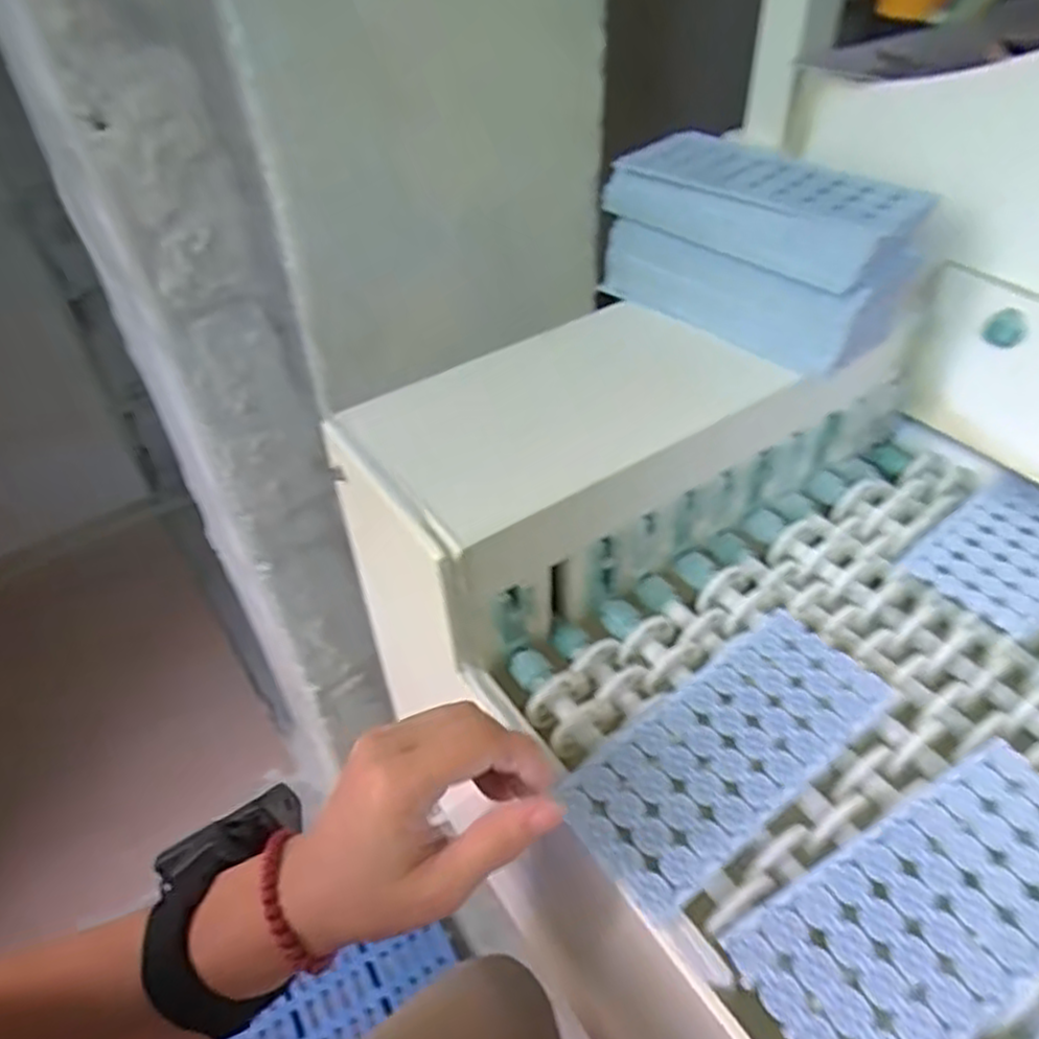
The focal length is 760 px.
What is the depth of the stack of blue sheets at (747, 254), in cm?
52.4
